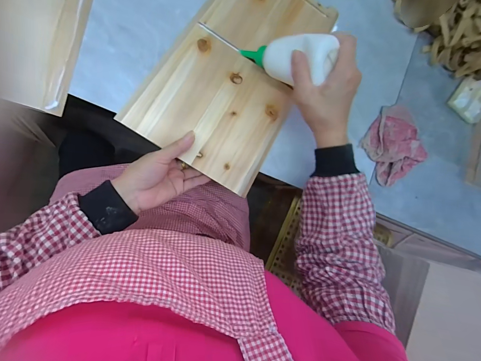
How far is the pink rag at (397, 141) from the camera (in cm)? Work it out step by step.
Edges: (382, 107), (410, 170)
Actual span ~ 12.5 cm
Apparent span = sqrt((410 - 382)**2 + (170 - 107)**2) = 69 px
Focal length ~ 250 px
Depth = focal length * actual span / apparent span = 250 * 12.5 / 69 = 45.3 cm
